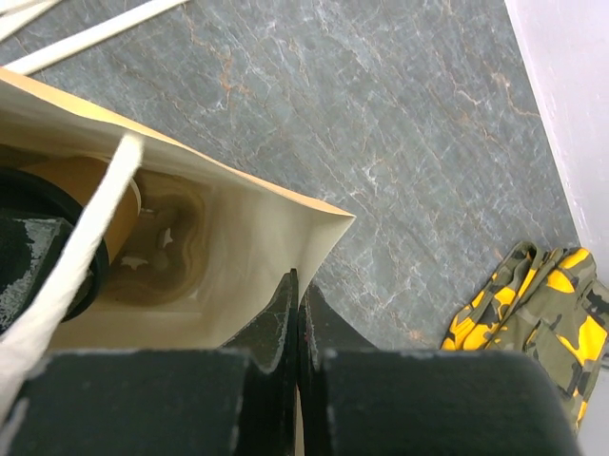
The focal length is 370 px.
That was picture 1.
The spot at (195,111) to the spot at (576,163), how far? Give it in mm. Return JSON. {"result_mm": 539}
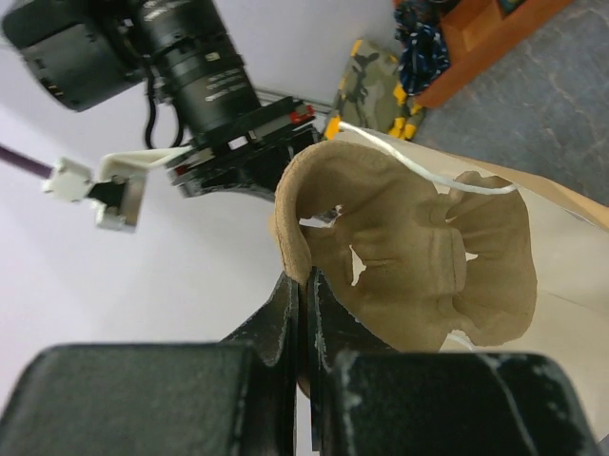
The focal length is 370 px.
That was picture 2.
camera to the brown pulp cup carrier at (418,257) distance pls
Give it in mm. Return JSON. {"result_mm": 182}
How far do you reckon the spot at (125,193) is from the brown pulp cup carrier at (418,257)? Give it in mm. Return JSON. {"result_mm": 170}
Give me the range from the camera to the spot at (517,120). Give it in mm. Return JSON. {"result_mm": 507}
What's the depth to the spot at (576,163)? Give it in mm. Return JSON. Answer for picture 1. {"result_mm": 539}
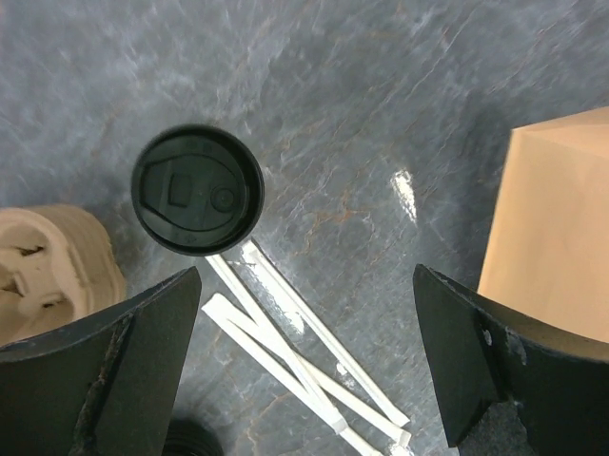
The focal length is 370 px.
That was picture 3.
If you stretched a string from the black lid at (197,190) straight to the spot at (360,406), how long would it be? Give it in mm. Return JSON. {"result_mm": 268}
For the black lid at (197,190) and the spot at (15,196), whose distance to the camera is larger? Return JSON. {"result": "spot at (15,196)"}
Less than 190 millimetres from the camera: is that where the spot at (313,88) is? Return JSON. {"result": false}
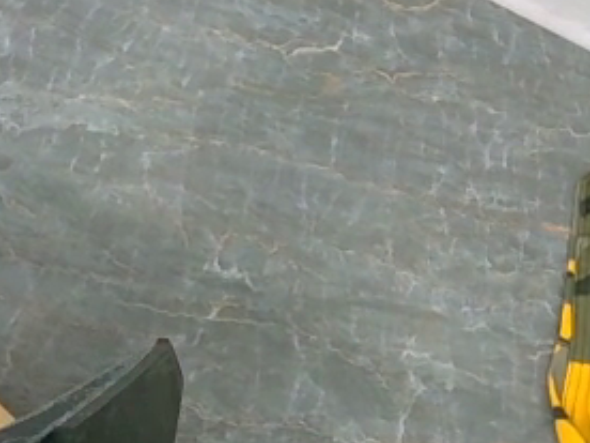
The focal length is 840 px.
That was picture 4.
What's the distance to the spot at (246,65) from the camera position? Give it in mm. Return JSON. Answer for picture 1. {"result_mm": 367}
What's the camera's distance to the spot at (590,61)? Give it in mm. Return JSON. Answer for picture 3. {"result_mm": 335}
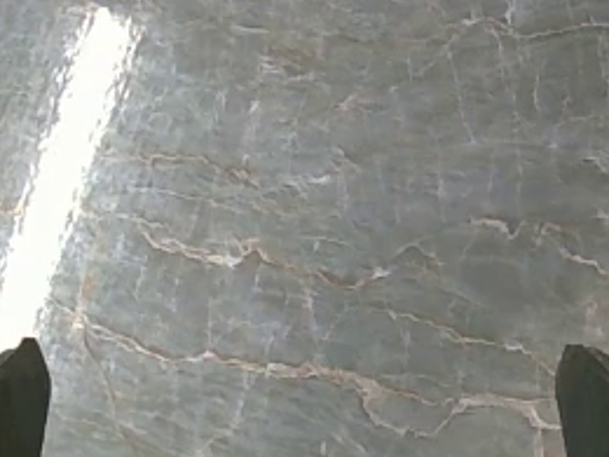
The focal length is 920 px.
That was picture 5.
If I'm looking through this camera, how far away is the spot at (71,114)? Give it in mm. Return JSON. {"result_mm": 329}
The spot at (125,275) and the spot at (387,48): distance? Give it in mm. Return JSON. {"result_mm": 124}
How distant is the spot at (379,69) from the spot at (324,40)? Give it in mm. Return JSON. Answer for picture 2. {"result_mm": 168}
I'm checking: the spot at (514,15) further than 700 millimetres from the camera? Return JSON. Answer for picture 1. {"result": false}
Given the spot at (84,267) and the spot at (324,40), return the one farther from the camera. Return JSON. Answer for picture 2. {"result": "spot at (324,40)"}
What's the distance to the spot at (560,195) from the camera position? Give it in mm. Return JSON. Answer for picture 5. {"result_mm": 310}
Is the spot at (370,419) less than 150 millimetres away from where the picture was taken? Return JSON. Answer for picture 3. {"result": false}
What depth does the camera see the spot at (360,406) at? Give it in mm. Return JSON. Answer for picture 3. {"result_mm": 367}
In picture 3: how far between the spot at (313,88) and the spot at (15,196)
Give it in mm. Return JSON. {"result_mm": 290}
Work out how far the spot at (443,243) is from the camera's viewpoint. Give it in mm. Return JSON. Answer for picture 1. {"result_mm": 475}
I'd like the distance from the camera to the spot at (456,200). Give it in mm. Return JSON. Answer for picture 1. {"result_mm": 479}
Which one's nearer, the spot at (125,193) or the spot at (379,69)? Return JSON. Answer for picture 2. {"result": "spot at (125,193)"}
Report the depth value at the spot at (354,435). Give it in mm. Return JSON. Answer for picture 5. {"result_mm": 329}
